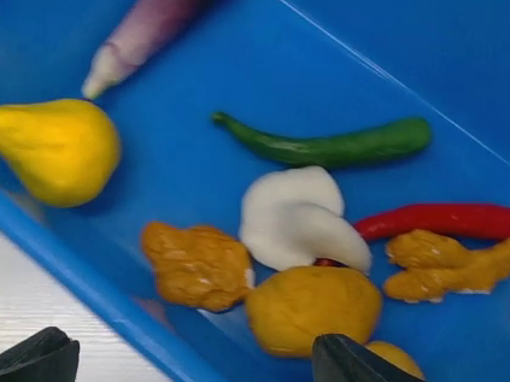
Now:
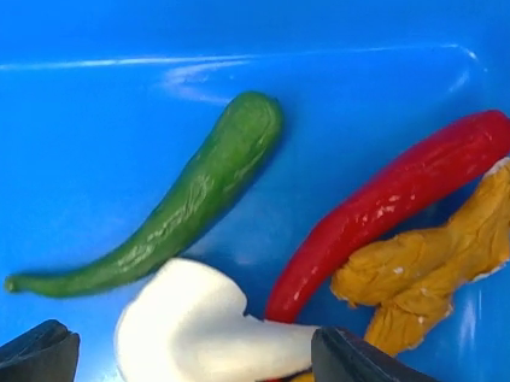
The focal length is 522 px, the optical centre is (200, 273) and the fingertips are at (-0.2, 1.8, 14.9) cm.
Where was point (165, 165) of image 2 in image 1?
[346, 123]
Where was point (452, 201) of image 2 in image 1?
[480, 244]
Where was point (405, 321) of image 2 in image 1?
[416, 283]
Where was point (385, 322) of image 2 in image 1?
[404, 277]
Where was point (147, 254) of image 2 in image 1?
[310, 152]
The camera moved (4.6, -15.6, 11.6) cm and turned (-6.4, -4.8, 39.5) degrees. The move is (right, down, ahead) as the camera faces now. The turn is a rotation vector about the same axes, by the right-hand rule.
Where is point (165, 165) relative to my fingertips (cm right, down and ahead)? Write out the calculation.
In image 1: (346, 123)
Lens distortion: small
Without the rotation = (346, 123) rotated by (6.4, 4.8, -39.5) degrees = (240, -20)
Shift in y = -20 - 165 = -185 px
Pixels from centre = -20 - 273 = -293 px
Depth = (focal length * move down - pixels from centre * move ahead) / shift = (522 * (-15.6) - (-293) * 11.6) / (-185) = (-8143.2 - (-3398.8)) / (-185) = -4744.4 / (-185) = 25.6 cm
Right of the camera = (x - centre x) * depth / focal length = (165 - 200) * 25.6 / 522 = -1.7 cm
Down from the camera = (y - centre y) * depth / focal length = (165 - 273) * 25.6 / 522 = -5.3 cm
From the fingertips = (right, down, depth) - fingertips = (-1.7, -5.3, 25.6) - (-0.2, 1.8, 14.9) = (-1.5, -7.1, 10.7) cm
Between the fingers? no
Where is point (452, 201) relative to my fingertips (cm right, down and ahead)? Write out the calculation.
In image 1: (480, 244)
Lens distortion: small
Without the rotation = (480, 244) rotated by (6.4, 4.8, -39.5) degrees = (435, -15)
Shift in y = -15 - 201 = -216 px
Pixels from centre = -15 - 273 = -288 px
Depth = (focal length * move down - pixels from centre * move ahead) / shift = (522 * (-15.6) - (-288) * 11.6) / (-216) = (-8143.2 - (-3340.8)) / (-216) = -4802.4 / (-216) = 22.2 cm
Right of the camera = (x - centre x) * depth / focal length = (452 - 200) * 22.2 / 522 = 10.7 cm
Down from the camera = (y - centre y) * depth / focal length = (201 - 273) * 22.2 / 522 = -3.1 cm
From the fingertips = (right, down, depth) - fingertips = (10.7, -3.1, 22.2) - (-0.2, 1.8, 14.9) = (10.9, -4.9, 7.3) cm
Between the fingers? no
